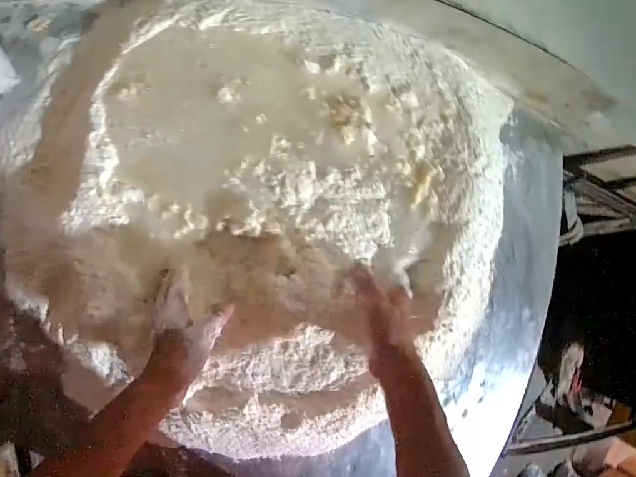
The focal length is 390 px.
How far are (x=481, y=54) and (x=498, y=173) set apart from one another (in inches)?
7.72

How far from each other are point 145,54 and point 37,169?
236 millimetres

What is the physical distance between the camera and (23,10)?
434 mm

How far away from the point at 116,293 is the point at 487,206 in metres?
0.521

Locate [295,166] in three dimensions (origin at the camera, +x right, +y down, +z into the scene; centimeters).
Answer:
(-2.7, -9.0, 48.2)

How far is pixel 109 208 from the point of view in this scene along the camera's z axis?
0.426 m

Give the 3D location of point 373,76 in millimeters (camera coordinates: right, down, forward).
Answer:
(88, -216, 493)

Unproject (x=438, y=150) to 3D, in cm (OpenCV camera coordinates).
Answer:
(17.6, -11.8, 51.8)

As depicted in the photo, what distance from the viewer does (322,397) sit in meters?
0.483

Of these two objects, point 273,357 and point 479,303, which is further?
point 479,303

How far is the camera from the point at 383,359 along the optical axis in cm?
40.4

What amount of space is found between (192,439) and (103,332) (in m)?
0.202

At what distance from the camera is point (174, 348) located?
0.354 metres

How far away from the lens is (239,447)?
0.490 meters

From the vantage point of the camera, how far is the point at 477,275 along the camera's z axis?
0.574 meters

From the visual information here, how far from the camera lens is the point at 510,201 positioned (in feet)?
2.010

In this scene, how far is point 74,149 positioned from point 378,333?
1.542 ft

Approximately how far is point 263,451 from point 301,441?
0.061 m

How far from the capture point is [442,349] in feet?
1.835
